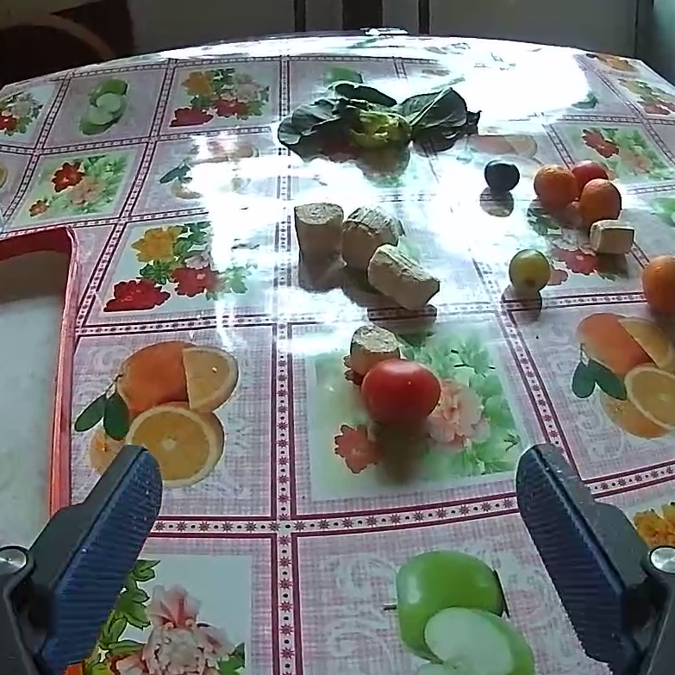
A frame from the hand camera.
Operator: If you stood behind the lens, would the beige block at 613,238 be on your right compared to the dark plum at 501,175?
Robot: yes
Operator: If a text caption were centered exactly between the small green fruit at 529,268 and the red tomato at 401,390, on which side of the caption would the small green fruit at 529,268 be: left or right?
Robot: right
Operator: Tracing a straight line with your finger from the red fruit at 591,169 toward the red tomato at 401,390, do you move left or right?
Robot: left
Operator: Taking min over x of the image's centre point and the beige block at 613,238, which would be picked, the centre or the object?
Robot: the centre
